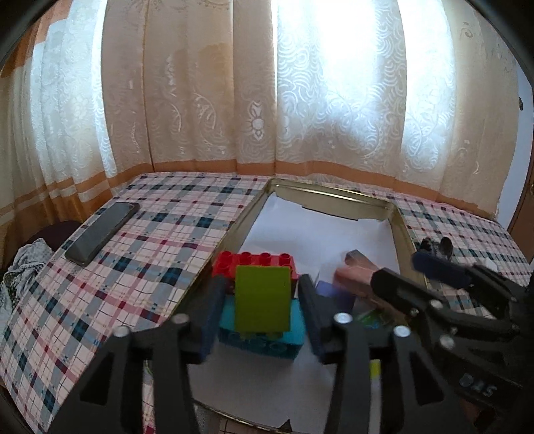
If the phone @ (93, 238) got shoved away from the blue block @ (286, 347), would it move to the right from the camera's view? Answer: no
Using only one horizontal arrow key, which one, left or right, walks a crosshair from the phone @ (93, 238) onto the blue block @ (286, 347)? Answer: right
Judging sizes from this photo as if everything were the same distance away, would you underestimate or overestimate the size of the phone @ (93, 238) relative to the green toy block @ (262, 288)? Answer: underestimate
